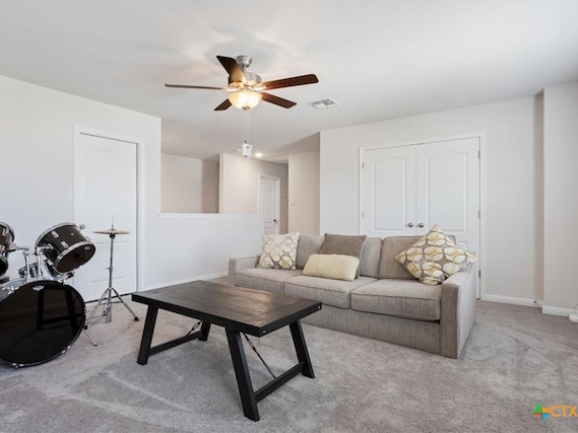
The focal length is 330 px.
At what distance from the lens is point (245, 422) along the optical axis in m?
1.64

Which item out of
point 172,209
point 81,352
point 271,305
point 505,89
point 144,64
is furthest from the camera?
point 172,209

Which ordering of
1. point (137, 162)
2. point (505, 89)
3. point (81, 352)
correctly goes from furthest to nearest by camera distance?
1. point (137, 162)
2. point (505, 89)
3. point (81, 352)

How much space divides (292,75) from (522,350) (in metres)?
3.05

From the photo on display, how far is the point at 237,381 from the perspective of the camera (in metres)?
1.91

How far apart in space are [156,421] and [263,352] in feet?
3.05

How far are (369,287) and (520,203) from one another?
93.8 inches

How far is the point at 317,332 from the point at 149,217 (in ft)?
9.51

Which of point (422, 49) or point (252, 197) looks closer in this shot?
point (422, 49)

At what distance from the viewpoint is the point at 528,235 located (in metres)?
3.77

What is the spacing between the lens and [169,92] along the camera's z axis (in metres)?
3.67

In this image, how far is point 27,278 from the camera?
2252mm

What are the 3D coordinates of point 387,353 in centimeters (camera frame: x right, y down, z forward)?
(73, 102, 244)

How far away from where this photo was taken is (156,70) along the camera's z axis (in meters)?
3.12

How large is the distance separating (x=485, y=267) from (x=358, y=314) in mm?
2229

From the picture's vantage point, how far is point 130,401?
72.0 inches

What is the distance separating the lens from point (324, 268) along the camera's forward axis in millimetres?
3234

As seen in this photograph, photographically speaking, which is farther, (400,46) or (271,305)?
(400,46)

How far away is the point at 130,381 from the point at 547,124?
4.50 meters

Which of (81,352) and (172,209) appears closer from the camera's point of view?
(81,352)

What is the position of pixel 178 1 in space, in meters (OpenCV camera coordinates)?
(-0.72, -1.39, 2.14)

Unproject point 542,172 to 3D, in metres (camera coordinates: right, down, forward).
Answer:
(2.86, -0.49, 3.67)

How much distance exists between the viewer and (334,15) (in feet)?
7.41
